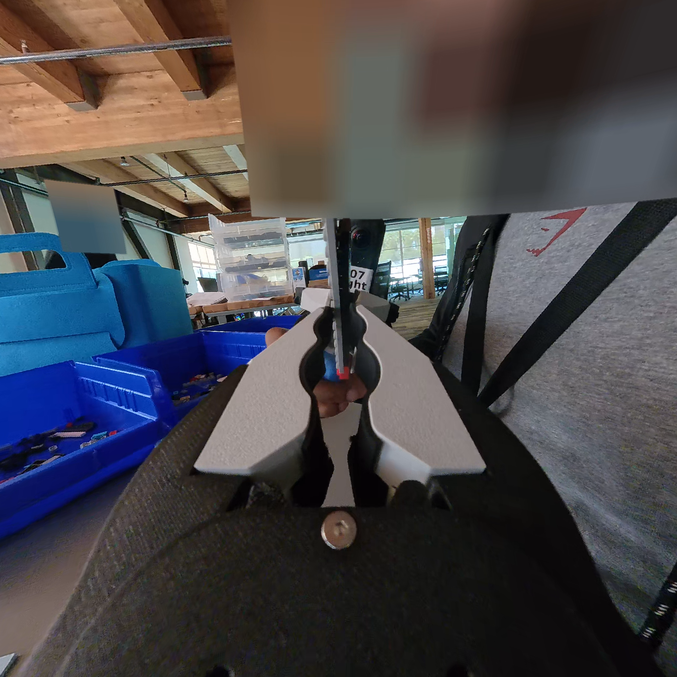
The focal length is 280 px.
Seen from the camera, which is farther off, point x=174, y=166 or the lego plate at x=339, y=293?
Point x=174, y=166.
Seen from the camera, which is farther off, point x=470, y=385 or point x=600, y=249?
Point x=470, y=385.
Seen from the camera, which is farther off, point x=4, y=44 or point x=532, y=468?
Point x=4, y=44.
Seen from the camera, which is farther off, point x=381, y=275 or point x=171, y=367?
Point x=381, y=275.
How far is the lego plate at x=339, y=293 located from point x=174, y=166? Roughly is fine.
613 cm.
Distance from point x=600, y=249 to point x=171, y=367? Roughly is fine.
69 cm.
